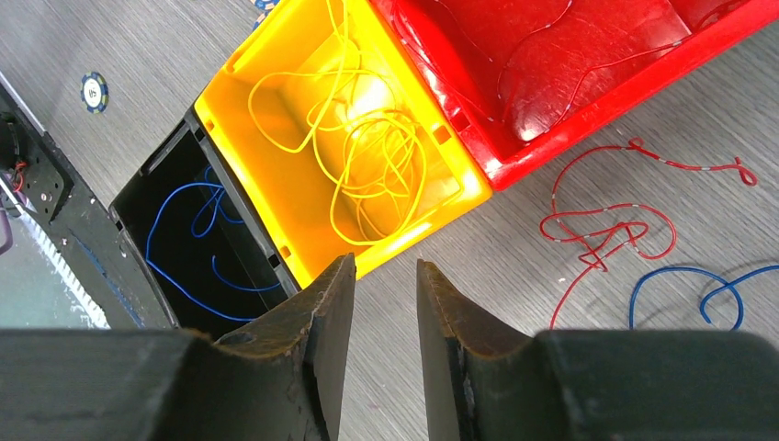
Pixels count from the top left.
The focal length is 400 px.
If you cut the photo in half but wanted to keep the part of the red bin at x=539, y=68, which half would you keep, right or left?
right
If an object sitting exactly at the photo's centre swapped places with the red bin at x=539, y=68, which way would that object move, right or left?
right
